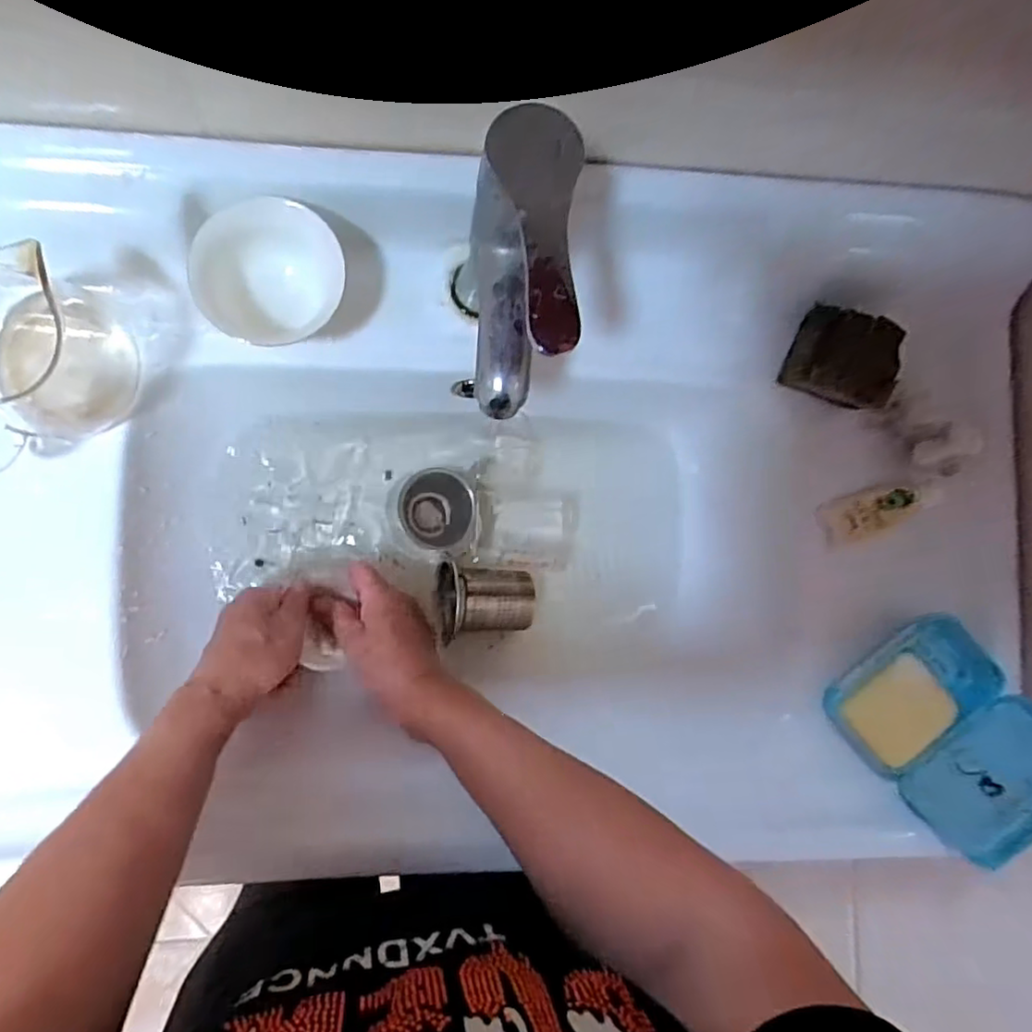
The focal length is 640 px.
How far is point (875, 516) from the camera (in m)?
0.471
